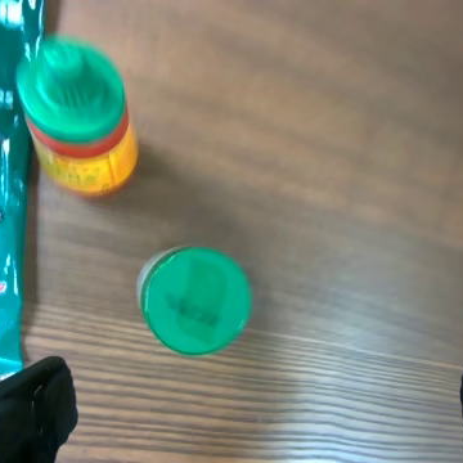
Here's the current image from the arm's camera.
If the gripper needs to reach the bottle at pixel <70, 81>, does it go right or left from the camera's viewpoint? -> left
Adding atmospheric haze in post, where far objects fade toward gray, which of the green round lid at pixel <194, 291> or the bottle at pixel <70, 81> would fade more toward gray? -> the green round lid
Would it be accurate to say the bottle at pixel <70, 81> is farther from the camera than the green round lid? -> no
Along the camera's left-right direction, which way would the green round lid have to move to get farther from the bottle at pixel <70, 81>: left or right? -> right
Treating the image as a 2D array with row 0 at the bottom, is the green round lid in a higher-numbered row than the bottle at pixel <70, 81>? -> no
